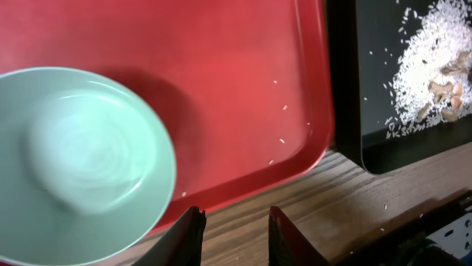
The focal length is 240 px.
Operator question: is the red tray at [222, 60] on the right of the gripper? nope
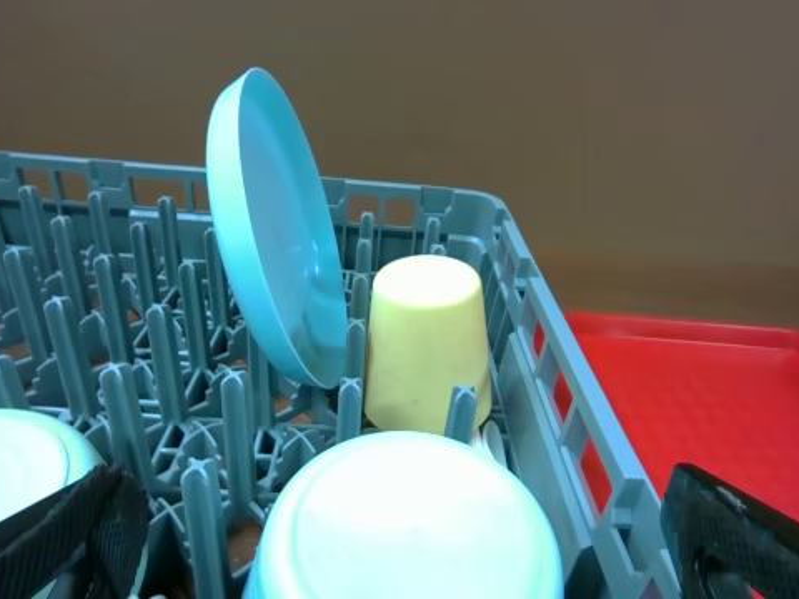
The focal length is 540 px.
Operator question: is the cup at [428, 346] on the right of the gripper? yep
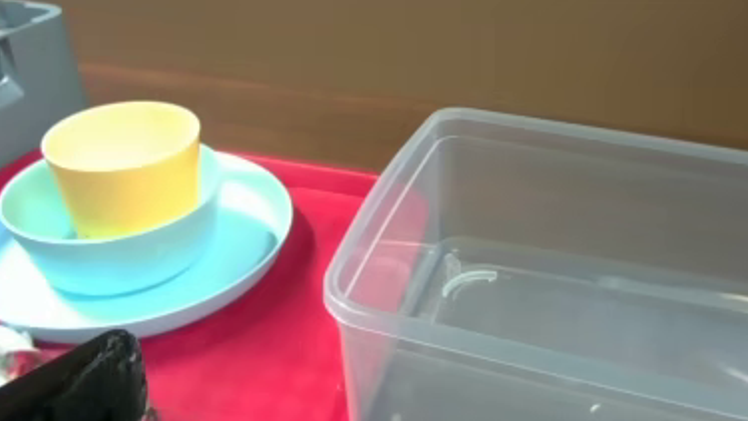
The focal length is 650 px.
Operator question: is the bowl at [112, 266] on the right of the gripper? nope
